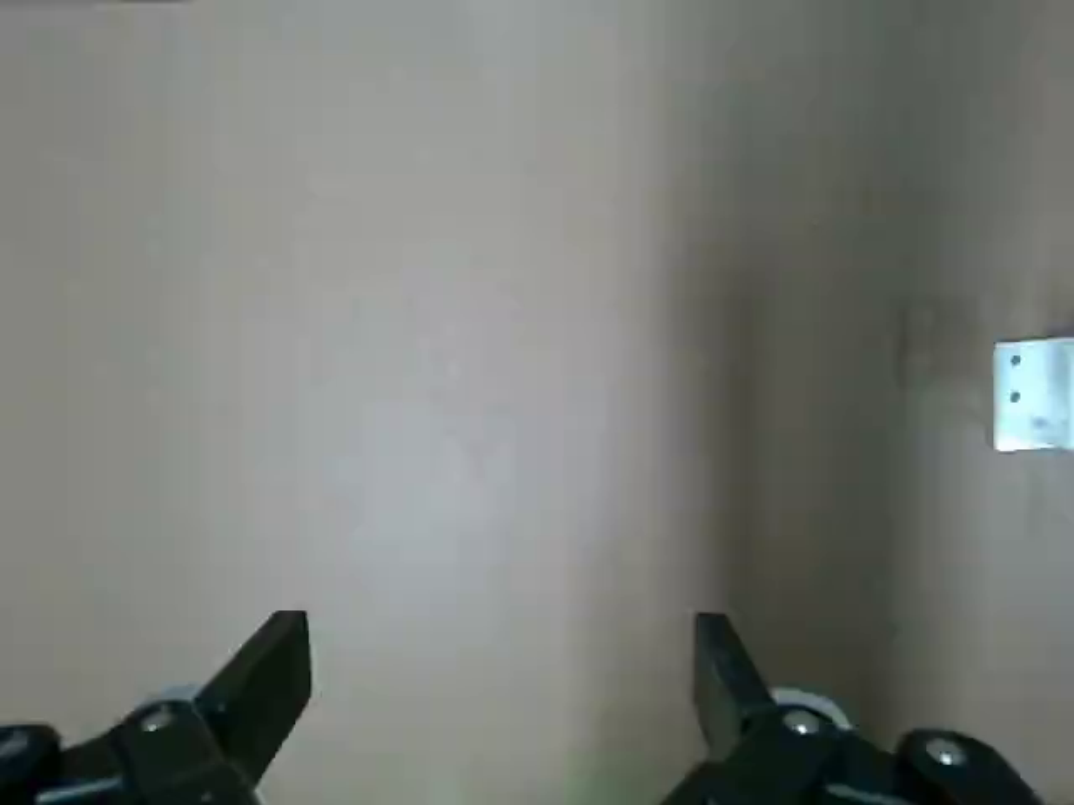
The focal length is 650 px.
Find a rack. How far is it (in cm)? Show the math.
Position in the image: (1036, 394)
Edge pixels: (1032, 339), (1032, 450)
Size in the image = 450 - 339 = 111 px
Physical size ≈ 10.2 cm
Distance = focal length * physical size / size in the image = 650 * 10.2 / 111 = 59.7 cm
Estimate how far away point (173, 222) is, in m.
0.595
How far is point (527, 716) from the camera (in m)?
0.662
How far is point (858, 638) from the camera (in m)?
0.633
